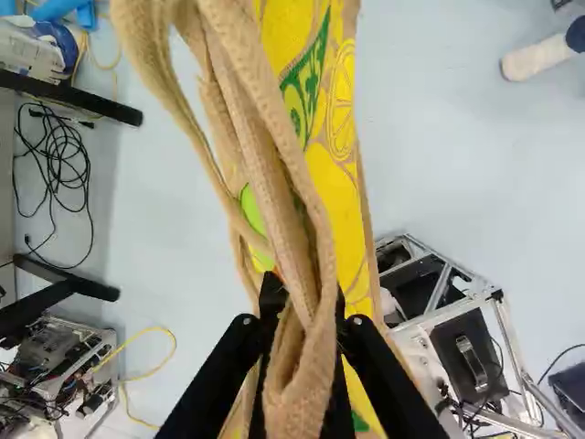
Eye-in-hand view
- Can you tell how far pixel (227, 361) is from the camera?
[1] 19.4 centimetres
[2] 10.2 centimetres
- 2
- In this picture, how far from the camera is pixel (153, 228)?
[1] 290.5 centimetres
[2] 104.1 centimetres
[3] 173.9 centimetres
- 2
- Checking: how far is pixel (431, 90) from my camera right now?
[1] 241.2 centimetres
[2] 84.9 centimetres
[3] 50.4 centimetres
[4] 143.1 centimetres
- 2
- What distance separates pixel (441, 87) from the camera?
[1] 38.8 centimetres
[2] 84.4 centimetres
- 2
